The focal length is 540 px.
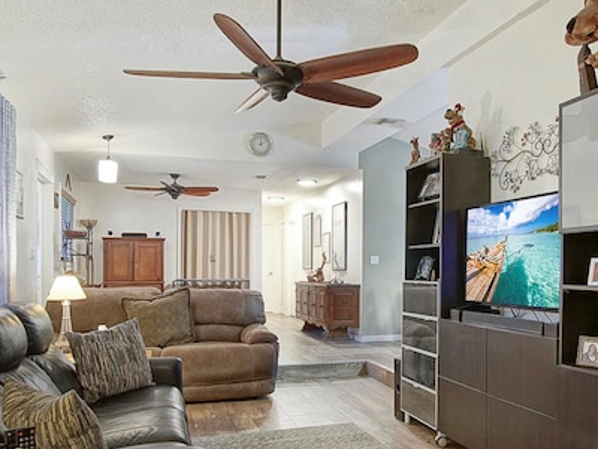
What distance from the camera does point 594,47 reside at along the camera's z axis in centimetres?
282

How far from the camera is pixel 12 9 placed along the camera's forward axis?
11.4ft

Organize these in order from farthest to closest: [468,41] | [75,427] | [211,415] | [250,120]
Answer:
[250,120], [211,415], [468,41], [75,427]

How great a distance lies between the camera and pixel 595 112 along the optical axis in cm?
231

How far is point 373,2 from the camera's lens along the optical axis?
3.57 metres

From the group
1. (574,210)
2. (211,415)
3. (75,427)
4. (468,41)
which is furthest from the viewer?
(211,415)

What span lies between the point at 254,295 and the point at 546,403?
350 cm

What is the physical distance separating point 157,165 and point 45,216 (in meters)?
1.71

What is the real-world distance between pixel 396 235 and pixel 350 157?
1248 millimetres

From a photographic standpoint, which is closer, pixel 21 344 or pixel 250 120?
pixel 21 344

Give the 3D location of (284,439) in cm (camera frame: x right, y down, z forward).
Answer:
(-9, 146, 357)

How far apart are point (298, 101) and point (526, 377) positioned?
398 centimetres

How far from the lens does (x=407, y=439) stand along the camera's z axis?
11.6 feet

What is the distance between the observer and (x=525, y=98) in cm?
324

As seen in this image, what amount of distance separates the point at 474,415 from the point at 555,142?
163 cm

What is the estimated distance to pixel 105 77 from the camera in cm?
470

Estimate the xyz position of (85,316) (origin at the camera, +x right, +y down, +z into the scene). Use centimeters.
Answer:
(-199, 88, 515)

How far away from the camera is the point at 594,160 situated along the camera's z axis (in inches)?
90.2

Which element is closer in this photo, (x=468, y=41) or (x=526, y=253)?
(x=526, y=253)

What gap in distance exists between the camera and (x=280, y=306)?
39.9 ft

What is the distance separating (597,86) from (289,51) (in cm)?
243

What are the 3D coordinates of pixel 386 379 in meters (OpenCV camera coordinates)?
(0.87, 1.54, 5.21)

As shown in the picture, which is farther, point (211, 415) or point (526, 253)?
point (211, 415)
